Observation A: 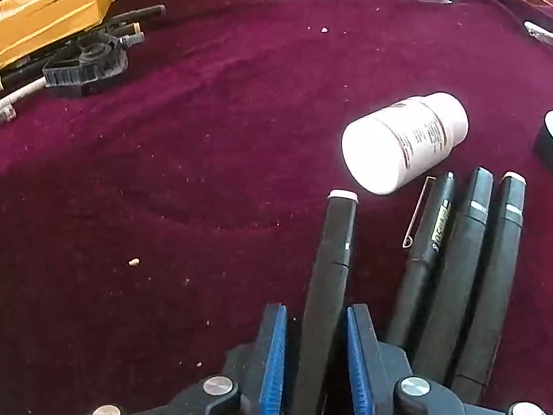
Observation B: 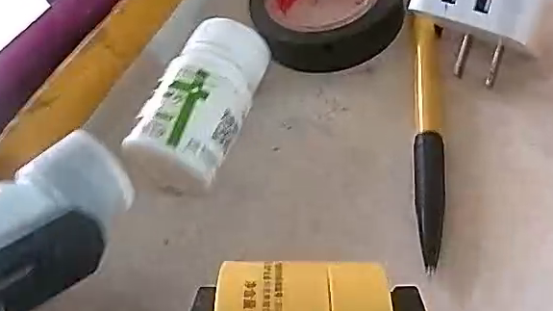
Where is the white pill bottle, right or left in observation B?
Left
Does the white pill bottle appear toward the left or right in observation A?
Right
